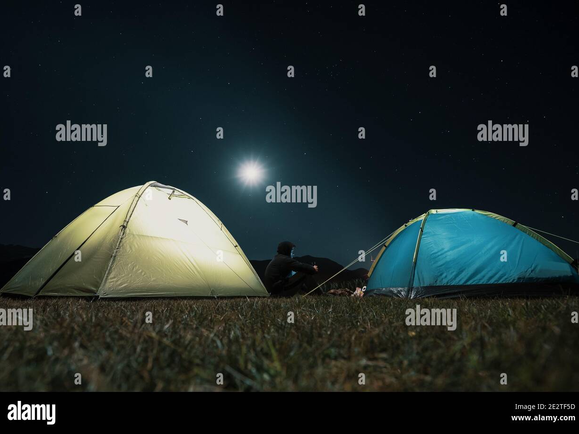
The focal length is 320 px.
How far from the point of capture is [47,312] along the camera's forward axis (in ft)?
10.0

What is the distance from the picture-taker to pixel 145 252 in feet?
19.8

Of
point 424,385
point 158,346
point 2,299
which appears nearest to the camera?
point 424,385

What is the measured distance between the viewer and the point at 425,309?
3029 mm

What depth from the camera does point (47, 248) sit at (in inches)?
260

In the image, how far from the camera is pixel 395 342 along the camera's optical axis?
1756 millimetres

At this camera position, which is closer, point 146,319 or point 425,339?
point 425,339

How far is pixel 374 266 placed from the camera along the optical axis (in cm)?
764

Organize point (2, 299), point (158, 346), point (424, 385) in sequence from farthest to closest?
point (2, 299)
point (158, 346)
point (424, 385)

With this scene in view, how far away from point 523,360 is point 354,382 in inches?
25.7

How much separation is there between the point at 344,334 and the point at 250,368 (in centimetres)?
83

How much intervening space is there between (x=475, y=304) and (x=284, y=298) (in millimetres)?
3158

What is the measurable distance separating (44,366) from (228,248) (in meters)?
6.15

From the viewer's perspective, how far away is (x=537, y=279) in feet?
18.1

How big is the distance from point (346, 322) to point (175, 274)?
4459 mm

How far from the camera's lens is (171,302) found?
4635 mm

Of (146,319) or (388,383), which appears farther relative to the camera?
(146,319)

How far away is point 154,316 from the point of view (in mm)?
2794

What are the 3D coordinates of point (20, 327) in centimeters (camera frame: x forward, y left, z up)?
(211, 177, -73)

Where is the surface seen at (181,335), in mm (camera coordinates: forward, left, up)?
(1837, 620, -686)

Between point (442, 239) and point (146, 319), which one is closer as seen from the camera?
point (146, 319)

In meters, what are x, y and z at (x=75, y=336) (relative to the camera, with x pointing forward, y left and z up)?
(1.82, 1.22, -0.69)
